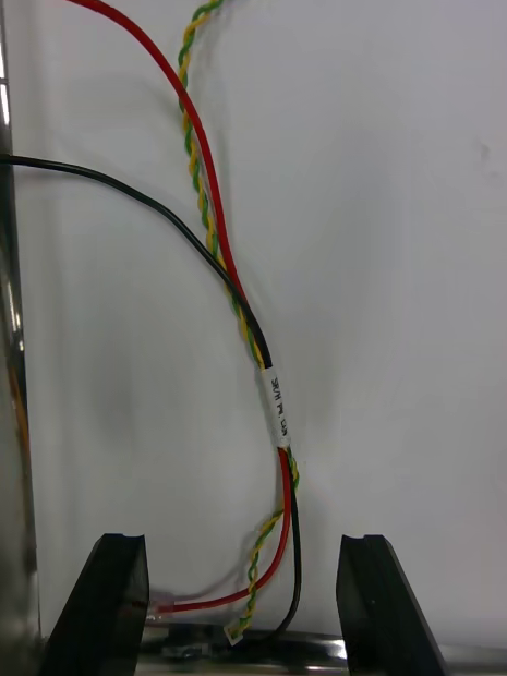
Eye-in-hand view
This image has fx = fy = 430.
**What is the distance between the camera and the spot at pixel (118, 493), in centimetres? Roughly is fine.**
13 cm

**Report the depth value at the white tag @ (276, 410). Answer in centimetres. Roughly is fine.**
12 cm

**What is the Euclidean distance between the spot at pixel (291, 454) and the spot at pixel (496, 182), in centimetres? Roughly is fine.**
9 cm

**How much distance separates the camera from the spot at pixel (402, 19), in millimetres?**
96 mm

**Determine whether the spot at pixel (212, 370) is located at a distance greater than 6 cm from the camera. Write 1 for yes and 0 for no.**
1

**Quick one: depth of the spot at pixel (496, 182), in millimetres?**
107 mm

